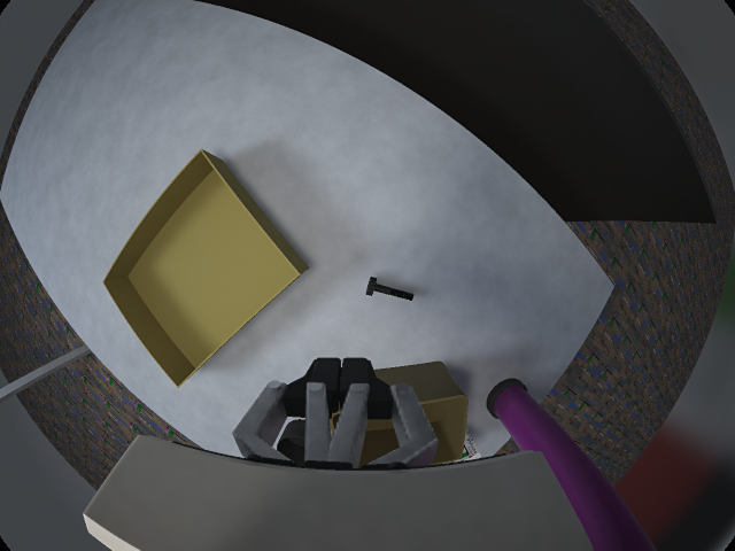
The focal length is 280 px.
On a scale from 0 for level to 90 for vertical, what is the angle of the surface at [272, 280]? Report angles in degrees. 0
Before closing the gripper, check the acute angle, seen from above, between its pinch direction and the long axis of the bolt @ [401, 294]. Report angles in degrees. 16
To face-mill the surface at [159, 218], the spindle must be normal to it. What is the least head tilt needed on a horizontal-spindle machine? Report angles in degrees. 0
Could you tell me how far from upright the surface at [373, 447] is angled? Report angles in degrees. 0
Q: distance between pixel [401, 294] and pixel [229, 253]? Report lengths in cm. 28.6
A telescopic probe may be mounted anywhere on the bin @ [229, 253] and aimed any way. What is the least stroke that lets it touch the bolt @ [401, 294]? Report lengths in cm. 9.6
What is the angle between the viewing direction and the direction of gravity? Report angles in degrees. 9
